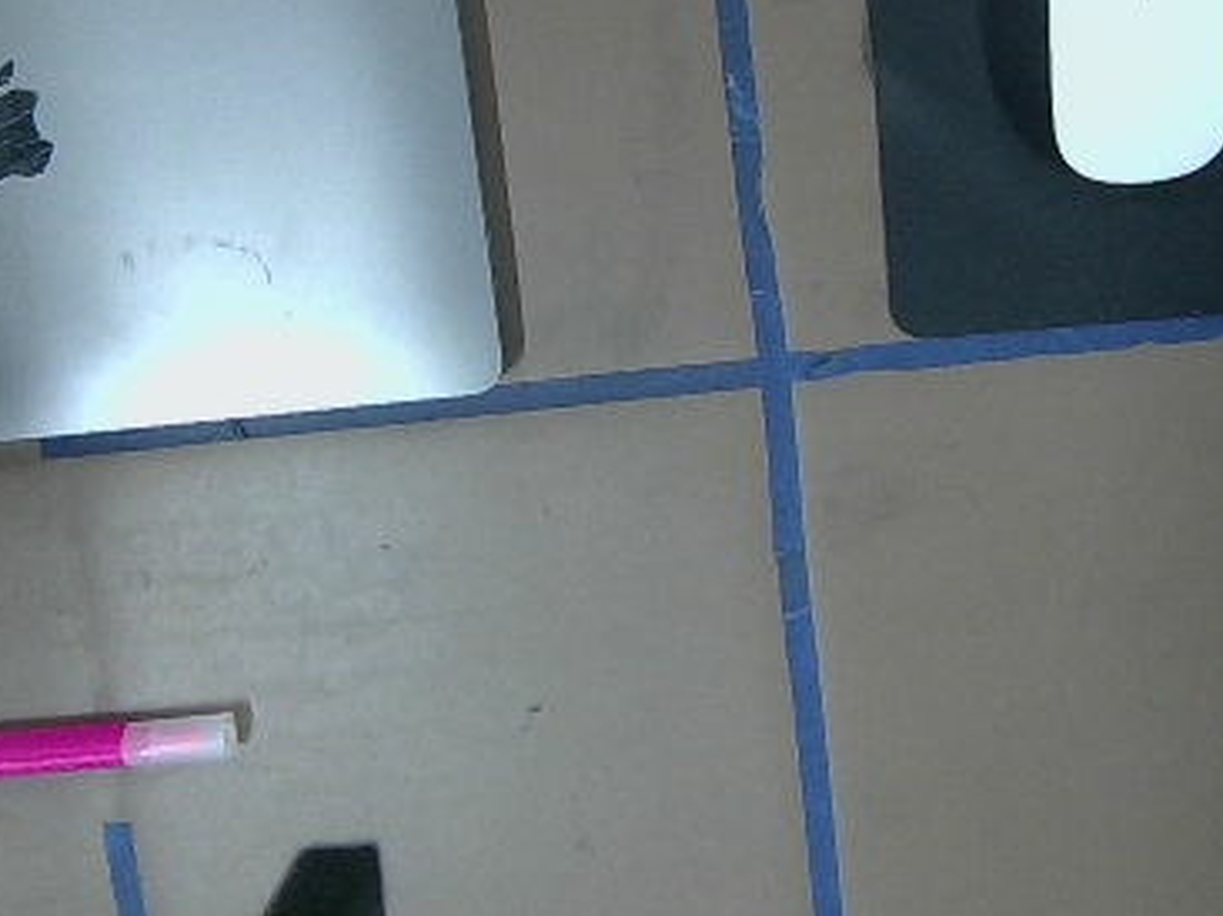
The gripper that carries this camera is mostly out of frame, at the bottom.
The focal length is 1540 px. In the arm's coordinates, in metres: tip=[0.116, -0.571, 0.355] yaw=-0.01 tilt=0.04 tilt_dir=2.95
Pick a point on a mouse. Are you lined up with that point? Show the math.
Mouse: pixel (1144, 11)
Where the gripper would land: (816, 392)
Error right in the image ~ 0.101 m
Error up in the image ~ 0.122 m
Image right, in the arm's axes = (cos(yaw), sin(yaw)) = (cos(-0.01), sin(-0.01)) = (1.000, -0.010)
Image up, in the arm's axes = (-sin(yaw), cos(yaw)) = (0.010, 1.000)
Move = error right * image right + error up * image up = 0.101 * (1.000, -0.010) + 0.122 * (0.010, 1.000) = (0.102, 0.121) m
Target = tip + move = (0.116, -0.571) + (0.102, 0.121) = (0.218, -0.450) m
Distance to move = sqrt(0.102**2 + 0.121**2) = 0.158 m
Lined up (within 0.02 m)? 0.158 >= 0.02, so no
